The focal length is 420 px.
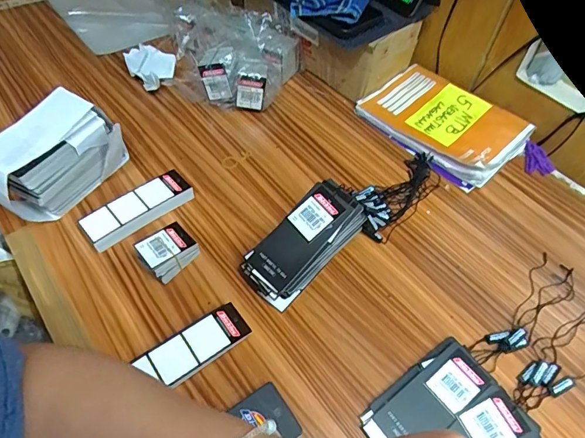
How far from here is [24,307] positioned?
0.507m

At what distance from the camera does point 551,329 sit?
427 mm

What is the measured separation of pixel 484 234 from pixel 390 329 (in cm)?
17.8

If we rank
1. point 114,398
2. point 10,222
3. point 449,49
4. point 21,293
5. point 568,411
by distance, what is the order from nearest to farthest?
point 114,398 < point 568,411 < point 10,222 < point 21,293 < point 449,49

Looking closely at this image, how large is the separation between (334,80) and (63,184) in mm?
398

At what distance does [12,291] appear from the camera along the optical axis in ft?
1.633

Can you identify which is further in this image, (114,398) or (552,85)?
(552,85)

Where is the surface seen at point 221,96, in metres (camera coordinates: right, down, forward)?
(-0.098, -0.169, 0.586)

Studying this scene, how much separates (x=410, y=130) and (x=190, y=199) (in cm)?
31.6

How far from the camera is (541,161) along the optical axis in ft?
1.885

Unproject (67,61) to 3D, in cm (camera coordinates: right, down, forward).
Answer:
(-34.9, -24.4, 65.7)

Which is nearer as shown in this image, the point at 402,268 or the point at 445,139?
the point at 402,268

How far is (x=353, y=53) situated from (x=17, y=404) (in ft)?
1.748

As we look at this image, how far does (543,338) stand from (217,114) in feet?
1.586

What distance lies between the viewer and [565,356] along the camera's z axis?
0.410 m

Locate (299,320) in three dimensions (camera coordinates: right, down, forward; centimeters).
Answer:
(0.7, 10.1, 42.4)

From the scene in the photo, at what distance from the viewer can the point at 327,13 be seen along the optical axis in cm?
53.5

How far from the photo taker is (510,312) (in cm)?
43.7

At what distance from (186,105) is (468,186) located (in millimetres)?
405

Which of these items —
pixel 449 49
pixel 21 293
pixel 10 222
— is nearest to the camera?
pixel 10 222

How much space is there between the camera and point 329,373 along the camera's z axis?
0.391m

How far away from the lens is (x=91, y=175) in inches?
19.42
